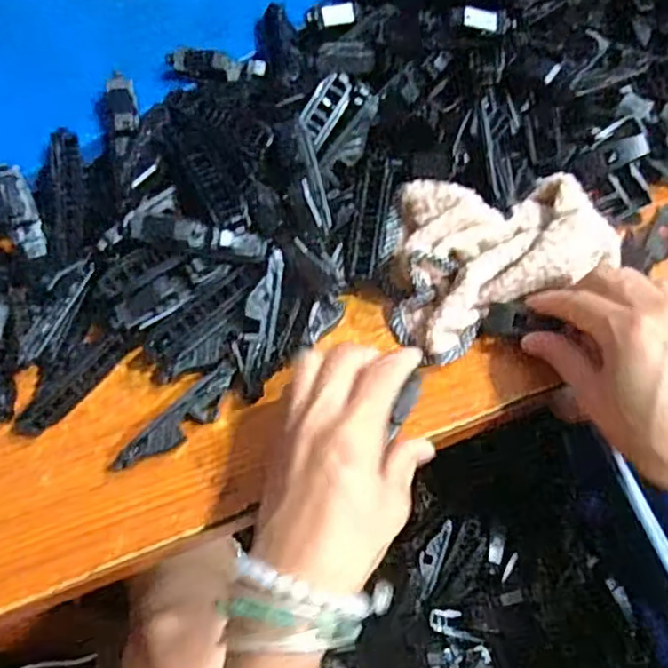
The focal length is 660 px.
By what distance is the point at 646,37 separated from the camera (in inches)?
16.51

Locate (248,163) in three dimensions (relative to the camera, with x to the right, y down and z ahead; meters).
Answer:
(-0.049, -0.098, 0.380)

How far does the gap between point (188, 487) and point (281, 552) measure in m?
0.09

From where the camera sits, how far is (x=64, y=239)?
39.2cm

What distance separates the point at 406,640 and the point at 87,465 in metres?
0.38

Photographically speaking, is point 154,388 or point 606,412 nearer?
point 606,412

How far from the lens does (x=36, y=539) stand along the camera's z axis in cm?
34.6

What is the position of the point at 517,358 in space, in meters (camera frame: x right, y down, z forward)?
(0.104, 0.014, 0.375)

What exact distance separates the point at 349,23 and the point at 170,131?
0.13 m

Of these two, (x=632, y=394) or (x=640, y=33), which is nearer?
(x=632, y=394)

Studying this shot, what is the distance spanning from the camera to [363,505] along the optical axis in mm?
286

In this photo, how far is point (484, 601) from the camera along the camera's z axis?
610 mm

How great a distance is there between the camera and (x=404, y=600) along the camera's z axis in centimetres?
61.4

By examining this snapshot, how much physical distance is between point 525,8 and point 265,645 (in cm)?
37.7

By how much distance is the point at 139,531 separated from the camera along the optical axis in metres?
0.34

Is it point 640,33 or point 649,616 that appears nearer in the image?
point 640,33

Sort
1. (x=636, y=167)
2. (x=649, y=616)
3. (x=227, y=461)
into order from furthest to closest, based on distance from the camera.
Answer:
1. (x=649, y=616)
2. (x=636, y=167)
3. (x=227, y=461)

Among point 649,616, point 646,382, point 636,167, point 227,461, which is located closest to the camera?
point 646,382

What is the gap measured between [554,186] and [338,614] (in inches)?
10.19

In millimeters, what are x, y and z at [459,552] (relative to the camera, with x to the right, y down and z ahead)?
(121, 211, 635)

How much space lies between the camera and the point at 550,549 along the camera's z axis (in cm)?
64.6

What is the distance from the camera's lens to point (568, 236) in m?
0.36

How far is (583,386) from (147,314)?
23.5 cm
